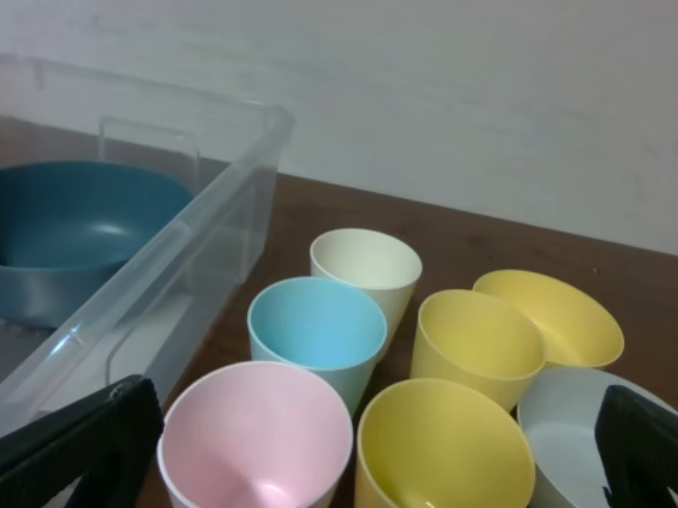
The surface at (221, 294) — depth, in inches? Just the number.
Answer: 14.2
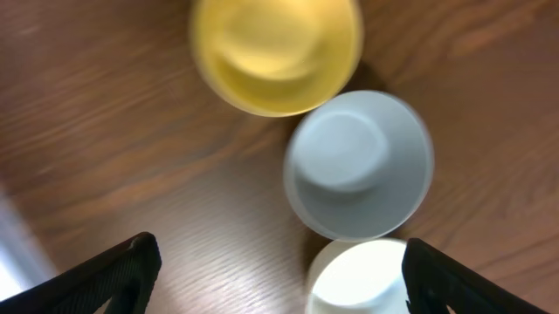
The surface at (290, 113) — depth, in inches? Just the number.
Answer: 8.2
